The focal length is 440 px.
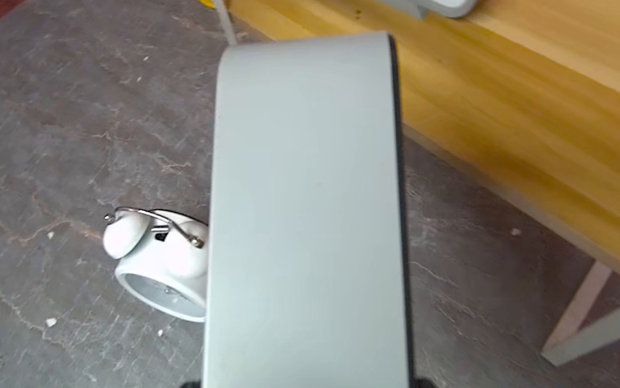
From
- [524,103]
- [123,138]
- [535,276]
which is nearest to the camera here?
[524,103]

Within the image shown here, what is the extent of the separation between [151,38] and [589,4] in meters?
0.455

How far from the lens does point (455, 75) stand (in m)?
0.245

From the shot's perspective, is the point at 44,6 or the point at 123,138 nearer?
the point at 123,138

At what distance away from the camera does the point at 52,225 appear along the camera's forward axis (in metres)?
0.431

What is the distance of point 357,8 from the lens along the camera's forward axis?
0.914 ft

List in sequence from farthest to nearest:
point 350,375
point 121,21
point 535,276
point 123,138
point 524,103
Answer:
point 121,21 → point 123,138 → point 535,276 → point 524,103 → point 350,375

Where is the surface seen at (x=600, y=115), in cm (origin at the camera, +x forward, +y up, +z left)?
(22.2, 3.8, -14.6)

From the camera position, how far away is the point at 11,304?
0.403 metres

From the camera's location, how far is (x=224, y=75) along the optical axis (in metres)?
0.102

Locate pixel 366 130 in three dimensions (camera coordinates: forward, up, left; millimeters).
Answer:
(96, 13, -12)

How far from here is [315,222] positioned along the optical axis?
92 millimetres

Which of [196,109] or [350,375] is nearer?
[350,375]

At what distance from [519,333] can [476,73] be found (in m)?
0.194

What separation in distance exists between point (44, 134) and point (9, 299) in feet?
0.562

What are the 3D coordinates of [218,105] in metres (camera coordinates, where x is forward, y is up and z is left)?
(0.100, 0.019, 0.021)

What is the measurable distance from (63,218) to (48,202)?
28 millimetres

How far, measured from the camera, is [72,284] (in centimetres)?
40.2

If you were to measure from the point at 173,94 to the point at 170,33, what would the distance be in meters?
0.091

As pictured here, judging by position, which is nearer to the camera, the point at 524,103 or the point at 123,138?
the point at 524,103

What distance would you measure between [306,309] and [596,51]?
0.774ft

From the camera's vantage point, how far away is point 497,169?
0.717ft

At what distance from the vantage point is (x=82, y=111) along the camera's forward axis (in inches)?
19.26
